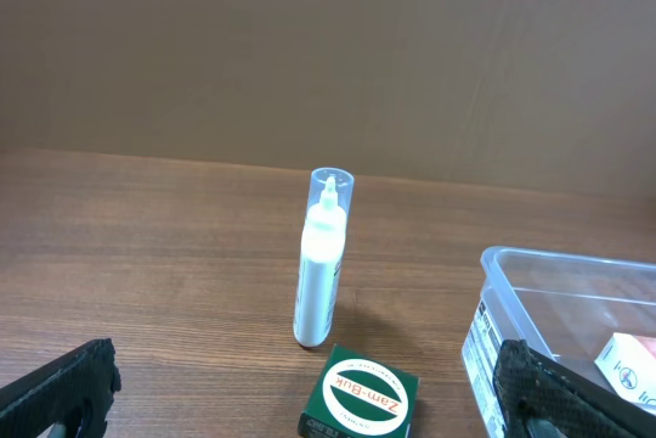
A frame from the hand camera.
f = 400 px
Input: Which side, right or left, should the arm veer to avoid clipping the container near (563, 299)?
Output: left
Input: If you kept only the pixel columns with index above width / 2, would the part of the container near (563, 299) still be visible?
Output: yes
